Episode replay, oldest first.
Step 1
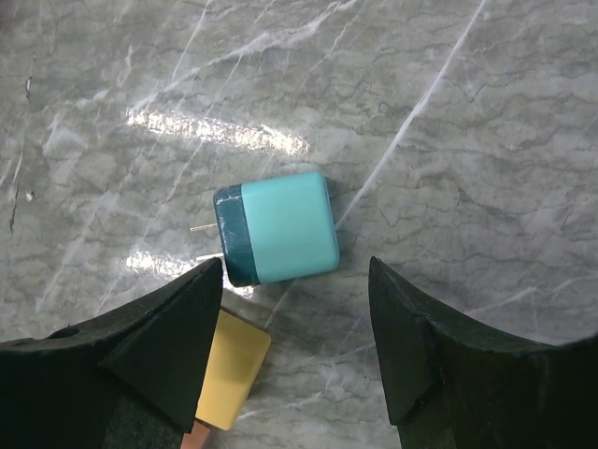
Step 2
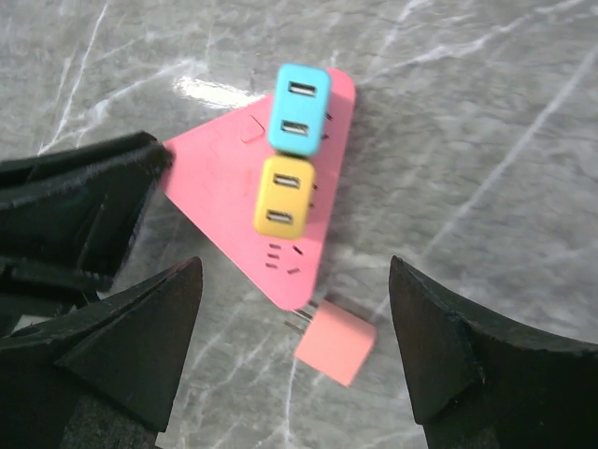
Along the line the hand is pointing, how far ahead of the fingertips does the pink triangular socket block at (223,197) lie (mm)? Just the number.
74
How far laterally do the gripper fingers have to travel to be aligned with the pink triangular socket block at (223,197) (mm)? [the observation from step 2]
left by 45
